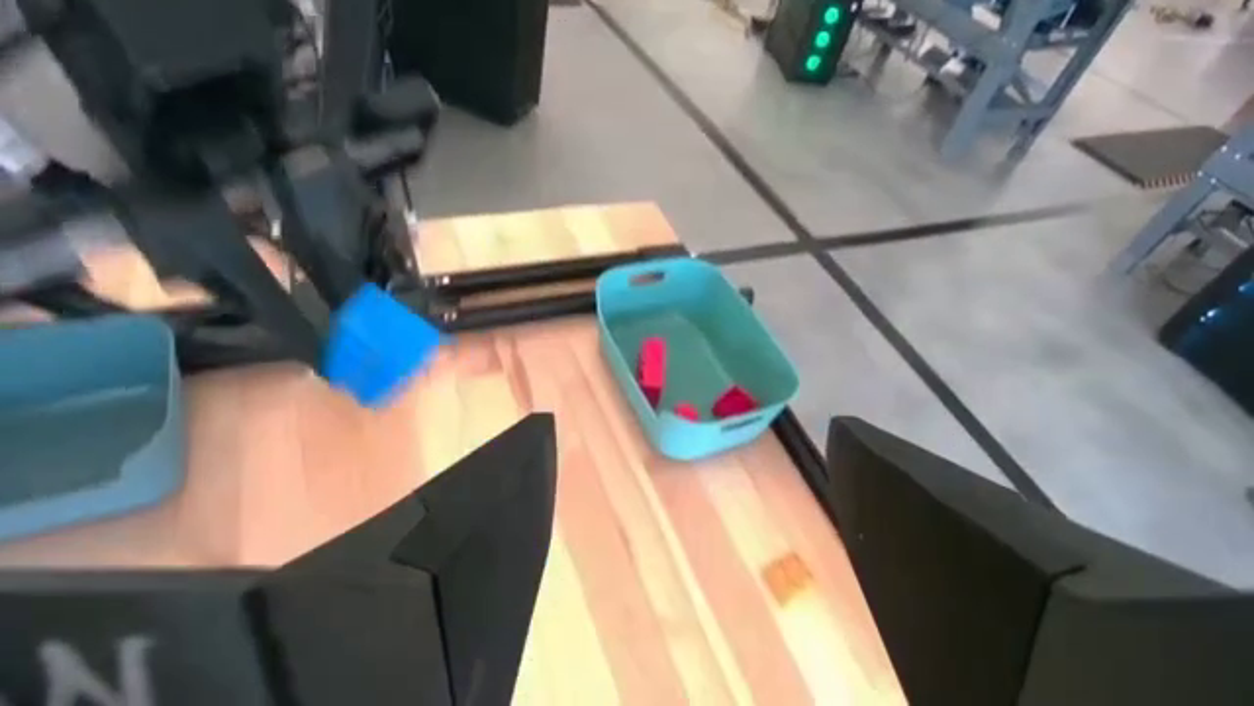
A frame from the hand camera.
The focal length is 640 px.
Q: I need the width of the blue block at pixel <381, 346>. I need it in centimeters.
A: Approximately 3.4 centimeters.
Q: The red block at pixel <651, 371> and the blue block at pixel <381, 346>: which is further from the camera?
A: The red block is deeper.
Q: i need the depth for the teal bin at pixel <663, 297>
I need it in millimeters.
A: Around 708 millimeters.
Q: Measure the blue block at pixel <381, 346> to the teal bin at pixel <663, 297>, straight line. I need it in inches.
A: Roughly 19.8 inches in a straight line.
